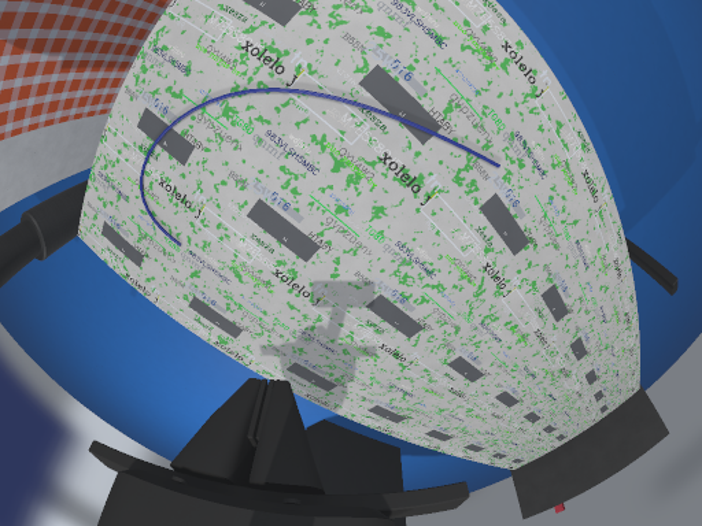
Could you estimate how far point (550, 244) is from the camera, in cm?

26.6 centimetres.

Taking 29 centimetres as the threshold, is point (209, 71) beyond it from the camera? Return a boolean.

False

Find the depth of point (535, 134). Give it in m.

0.209 metres.

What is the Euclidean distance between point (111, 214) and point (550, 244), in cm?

51.7 centimetres.

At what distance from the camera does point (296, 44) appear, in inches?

7.1 inches.

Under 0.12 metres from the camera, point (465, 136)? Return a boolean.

False

